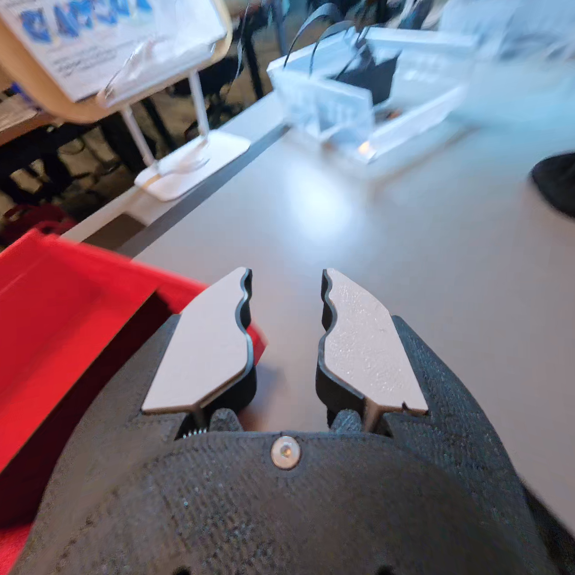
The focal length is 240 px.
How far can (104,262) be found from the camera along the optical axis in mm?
249

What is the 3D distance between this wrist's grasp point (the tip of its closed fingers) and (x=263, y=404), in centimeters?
14.7

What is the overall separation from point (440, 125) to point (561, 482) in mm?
508

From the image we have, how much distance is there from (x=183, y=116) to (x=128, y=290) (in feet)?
10.701

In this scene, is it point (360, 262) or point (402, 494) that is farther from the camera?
point (360, 262)

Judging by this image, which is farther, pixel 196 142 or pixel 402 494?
pixel 196 142

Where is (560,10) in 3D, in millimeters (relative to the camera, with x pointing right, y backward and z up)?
(539, -476, 546)

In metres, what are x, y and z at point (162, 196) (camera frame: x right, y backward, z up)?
(-0.240, -0.462, 0.175)

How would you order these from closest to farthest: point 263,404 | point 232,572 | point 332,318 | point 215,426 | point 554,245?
point 232,572
point 215,426
point 332,318
point 263,404
point 554,245

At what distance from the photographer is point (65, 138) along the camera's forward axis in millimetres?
1191

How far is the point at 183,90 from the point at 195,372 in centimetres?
262.0

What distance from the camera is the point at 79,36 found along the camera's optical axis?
315 mm

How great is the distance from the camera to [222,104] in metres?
2.130

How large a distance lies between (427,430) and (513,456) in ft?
0.649

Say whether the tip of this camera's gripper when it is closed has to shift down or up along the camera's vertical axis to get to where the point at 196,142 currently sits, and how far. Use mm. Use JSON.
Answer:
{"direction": "up", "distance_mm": 330}

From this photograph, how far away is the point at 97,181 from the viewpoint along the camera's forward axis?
2.162m

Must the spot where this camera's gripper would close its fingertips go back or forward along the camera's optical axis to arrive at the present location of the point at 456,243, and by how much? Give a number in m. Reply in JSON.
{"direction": "forward", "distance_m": 0.143}

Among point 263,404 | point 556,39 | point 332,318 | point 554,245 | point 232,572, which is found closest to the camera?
point 232,572

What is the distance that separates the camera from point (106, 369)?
0.203 m

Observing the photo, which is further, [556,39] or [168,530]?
[556,39]

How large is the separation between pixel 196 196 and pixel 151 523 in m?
0.481

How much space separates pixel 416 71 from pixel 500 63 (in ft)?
0.835

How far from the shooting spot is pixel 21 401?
0.271 metres

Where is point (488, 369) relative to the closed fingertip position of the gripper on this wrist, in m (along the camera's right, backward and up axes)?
(0.174, -0.065, -0.080)

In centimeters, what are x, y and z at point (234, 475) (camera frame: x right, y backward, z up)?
(-1.0, -4.7, -3.6)

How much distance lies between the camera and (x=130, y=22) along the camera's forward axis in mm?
343

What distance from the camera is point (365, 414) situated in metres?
0.064
